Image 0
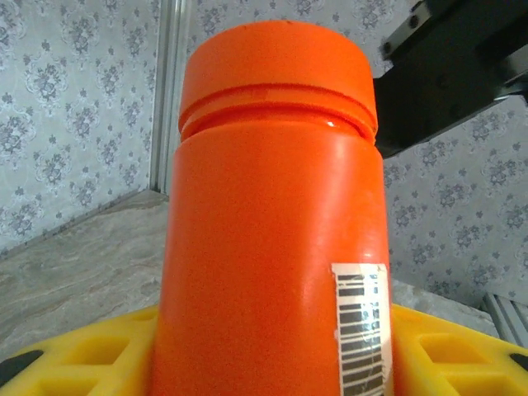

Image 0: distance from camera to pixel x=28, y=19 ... 39.7 cm.
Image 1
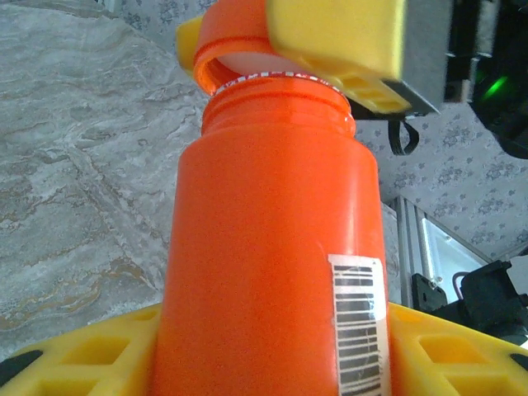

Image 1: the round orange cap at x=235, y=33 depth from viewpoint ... 7.3 cm.
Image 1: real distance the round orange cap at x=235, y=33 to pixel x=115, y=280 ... 28.2 cm.
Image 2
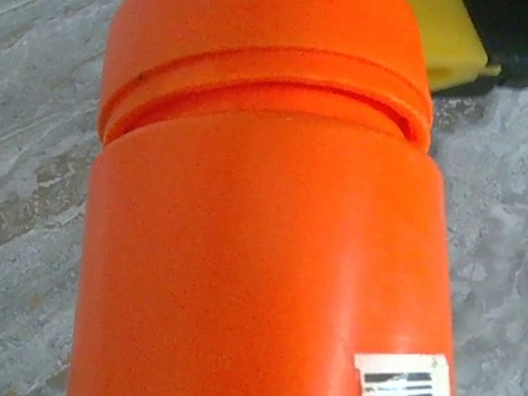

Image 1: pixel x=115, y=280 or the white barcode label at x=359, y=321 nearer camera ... The white barcode label at x=359, y=321.
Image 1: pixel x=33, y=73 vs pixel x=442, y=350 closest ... Pixel x=442, y=350.
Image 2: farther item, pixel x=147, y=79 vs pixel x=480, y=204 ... Pixel x=480, y=204.
